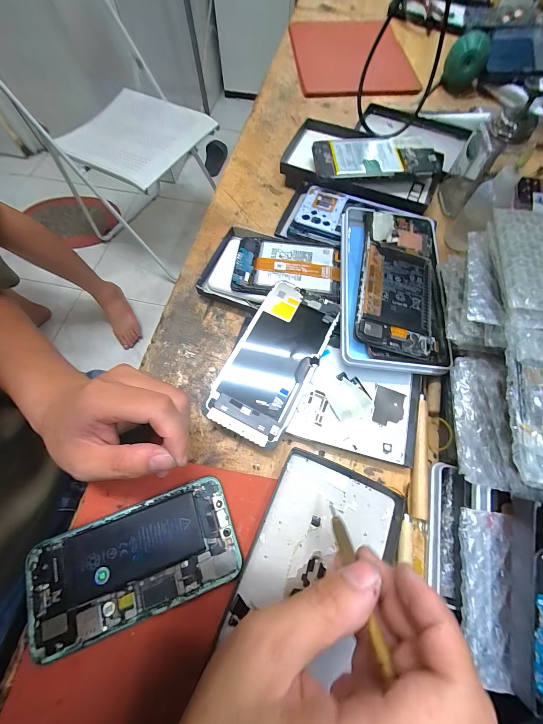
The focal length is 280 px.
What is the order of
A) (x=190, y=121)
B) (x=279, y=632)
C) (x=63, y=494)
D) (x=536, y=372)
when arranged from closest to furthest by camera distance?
(x=279, y=632) < (x=536, y=372) < (x=63, y=494) < (x=190, y=121)

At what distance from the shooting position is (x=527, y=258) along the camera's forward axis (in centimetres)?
17.7

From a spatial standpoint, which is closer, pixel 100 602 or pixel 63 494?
pixel 100 602

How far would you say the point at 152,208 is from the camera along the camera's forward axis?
128.2cm

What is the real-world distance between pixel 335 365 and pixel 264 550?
6.77 inches

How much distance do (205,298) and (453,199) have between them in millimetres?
335

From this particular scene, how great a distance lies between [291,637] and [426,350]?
0.227 metres

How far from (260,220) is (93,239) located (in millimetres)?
1182

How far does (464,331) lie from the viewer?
213 mm

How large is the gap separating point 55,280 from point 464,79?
1.344 metres

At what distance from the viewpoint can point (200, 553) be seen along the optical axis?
8.36 inches

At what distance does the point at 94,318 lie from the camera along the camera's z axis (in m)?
1.082

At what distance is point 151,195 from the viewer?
126.0cm

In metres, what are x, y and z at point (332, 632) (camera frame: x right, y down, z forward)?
(0.027, 0.120, 0.123)

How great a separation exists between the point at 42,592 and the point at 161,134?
101.0cm

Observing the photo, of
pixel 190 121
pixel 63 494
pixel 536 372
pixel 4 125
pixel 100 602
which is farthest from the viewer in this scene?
pixel 4 125

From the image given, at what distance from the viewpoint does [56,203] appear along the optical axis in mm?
1187

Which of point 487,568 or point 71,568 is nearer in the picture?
point 487,568

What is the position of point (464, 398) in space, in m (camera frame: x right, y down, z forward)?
(0.143, 0.027, 0.206)

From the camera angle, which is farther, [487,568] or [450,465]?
[450,465]

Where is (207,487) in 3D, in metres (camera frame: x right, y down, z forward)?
(-0.053, 0.105, 0.231)

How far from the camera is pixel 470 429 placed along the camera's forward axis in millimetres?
196

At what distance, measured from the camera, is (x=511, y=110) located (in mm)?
267
